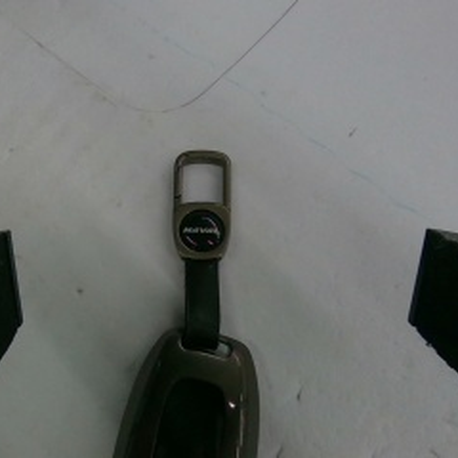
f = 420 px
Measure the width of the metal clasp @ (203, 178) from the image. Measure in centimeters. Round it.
2 centimeters.

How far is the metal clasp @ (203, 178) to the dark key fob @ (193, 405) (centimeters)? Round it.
8 centimeters.

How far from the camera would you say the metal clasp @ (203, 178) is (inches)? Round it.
6 inches.

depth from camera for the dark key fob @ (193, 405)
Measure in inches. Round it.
5 inches.

